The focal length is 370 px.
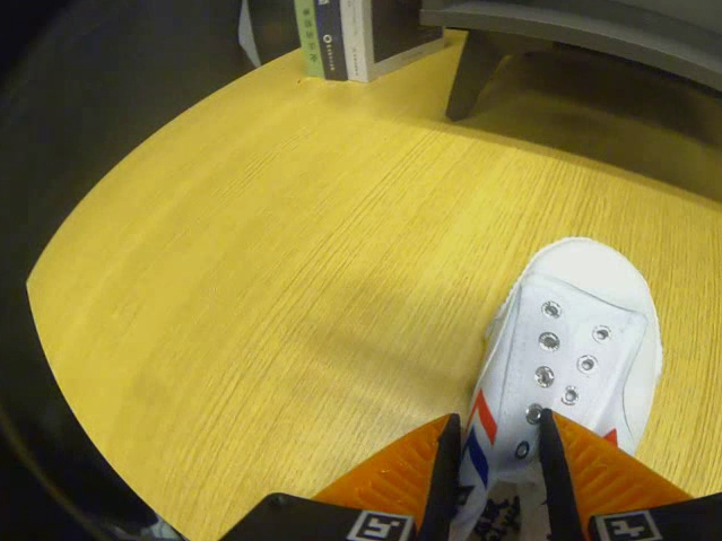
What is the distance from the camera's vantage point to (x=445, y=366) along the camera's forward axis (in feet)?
0.569

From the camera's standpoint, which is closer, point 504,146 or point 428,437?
point 428,437

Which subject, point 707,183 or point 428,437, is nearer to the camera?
point 428,437

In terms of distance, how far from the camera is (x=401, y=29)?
330 millimetres

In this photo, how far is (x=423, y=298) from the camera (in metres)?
0.198

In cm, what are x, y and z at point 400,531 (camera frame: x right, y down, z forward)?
(0.1, 7.1, 6.9)

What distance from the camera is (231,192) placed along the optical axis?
0.301 m

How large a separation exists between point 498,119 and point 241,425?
0.316 metres

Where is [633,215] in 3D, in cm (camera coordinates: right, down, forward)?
(17.0, -4.4, 18.8)

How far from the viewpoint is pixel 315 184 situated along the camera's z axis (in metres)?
0.276

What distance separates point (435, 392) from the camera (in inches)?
6.59

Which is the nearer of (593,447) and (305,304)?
(593,447)

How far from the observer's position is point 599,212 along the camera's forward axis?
0.196 meters

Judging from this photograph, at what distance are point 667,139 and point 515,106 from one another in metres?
0.145

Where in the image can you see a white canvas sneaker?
(572, 340)

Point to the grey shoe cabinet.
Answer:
[668, 1]

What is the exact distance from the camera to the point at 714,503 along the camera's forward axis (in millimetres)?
40

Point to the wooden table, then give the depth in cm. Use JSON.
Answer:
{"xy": [249, 284], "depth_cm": 23.7}

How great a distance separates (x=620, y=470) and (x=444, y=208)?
19.5cm

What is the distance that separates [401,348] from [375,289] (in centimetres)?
4.2
